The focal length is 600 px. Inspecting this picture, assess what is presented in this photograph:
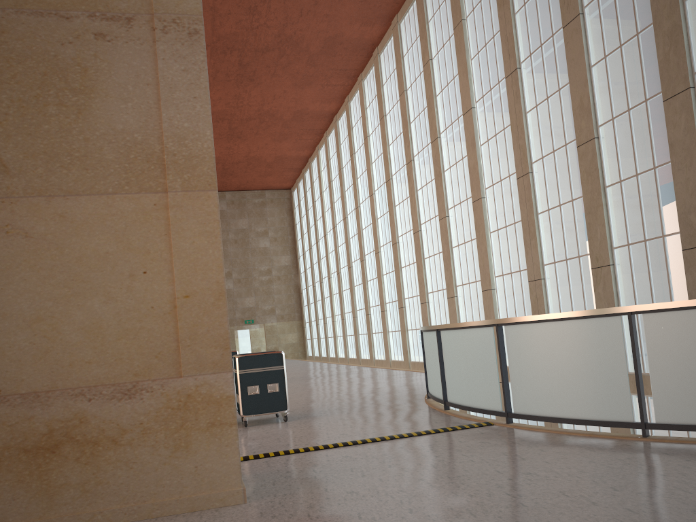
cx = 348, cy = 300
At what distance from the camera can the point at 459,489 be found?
639 cm

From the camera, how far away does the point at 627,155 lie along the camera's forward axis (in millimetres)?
15447

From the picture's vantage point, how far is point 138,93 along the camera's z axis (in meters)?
6.76

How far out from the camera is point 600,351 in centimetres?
840

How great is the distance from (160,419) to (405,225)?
84.6ft

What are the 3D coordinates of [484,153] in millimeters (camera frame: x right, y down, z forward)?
(5153, -5537, 22628)

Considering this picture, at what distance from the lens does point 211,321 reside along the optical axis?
6727 millimetres

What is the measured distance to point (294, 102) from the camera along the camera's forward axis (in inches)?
1565

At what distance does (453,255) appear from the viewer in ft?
85.2

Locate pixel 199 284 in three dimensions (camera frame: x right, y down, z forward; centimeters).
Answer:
(-166, -18, 673)

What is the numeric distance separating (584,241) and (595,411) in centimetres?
1006

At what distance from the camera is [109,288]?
6519 mm

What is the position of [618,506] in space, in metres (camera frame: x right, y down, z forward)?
(2.39, 1.83, 5.33)

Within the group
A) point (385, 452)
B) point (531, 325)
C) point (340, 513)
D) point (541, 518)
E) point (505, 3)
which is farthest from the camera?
point (505, 3)

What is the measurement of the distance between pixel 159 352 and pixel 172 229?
137 cm

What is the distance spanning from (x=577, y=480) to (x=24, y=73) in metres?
7.31

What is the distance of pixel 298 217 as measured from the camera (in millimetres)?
60133

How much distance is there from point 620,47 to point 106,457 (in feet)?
50.6

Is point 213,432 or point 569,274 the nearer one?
point 213,432

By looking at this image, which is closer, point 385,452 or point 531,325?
point 385,452

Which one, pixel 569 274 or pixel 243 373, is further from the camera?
pixel 569 274

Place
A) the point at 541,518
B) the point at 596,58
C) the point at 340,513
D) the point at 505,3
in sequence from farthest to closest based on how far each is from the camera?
the point at 505,3
the point at 596,58
the point at 340,513
the point at 541,518

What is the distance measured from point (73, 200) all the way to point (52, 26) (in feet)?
6.37
